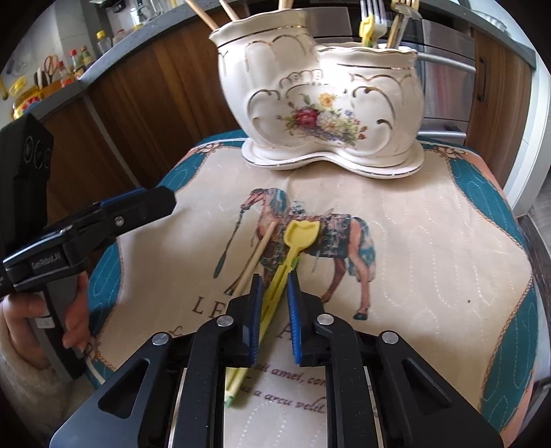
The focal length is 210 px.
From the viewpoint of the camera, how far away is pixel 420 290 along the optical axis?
0.346ft

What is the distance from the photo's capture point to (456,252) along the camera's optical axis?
0.111m

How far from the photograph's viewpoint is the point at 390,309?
105 mm

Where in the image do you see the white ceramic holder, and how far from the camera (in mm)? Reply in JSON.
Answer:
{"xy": [320, 103], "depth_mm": 133}

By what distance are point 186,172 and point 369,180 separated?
219mm

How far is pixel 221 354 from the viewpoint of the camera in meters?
0.063

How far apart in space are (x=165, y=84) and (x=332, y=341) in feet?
1.802

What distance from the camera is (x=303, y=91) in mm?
130

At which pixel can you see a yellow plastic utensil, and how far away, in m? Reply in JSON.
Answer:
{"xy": [298, 234], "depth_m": 0.154}

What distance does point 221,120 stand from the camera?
450 mm

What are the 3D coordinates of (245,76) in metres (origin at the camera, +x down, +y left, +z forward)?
(-0.111, 0.022, 0.127)

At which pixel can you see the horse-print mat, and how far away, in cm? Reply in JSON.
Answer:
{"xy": [413, 241], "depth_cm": 12.8}

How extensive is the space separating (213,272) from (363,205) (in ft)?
0.422

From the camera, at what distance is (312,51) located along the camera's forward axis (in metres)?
0.115

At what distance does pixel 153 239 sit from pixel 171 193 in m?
0.101

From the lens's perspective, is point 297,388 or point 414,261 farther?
point 414,261

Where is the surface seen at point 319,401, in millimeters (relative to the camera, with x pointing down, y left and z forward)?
(92, -23, 82)

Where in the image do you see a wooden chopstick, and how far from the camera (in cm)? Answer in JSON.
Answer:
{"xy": [256, 257], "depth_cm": 15.0}

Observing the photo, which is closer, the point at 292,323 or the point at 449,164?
the point at 292,323

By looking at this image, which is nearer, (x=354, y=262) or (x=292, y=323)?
(x=292, y=323)

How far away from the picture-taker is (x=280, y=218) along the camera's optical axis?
171mm
